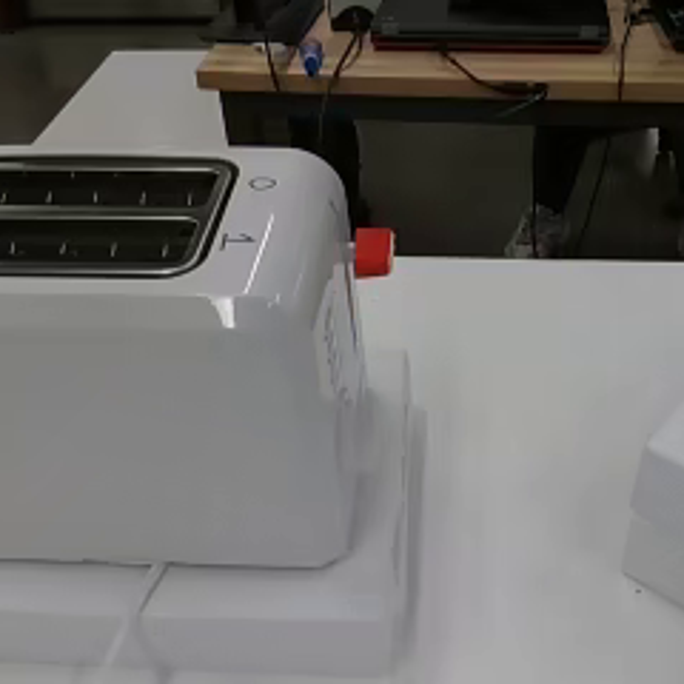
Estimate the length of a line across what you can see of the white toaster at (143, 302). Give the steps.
True size: about 21.5 cm
Opposite edges: (143, 158), (143, 560)
Size in the image = 560 - 158 = 402 px
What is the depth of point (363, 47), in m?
1.344
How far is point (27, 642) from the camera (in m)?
0.486
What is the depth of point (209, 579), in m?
0.475
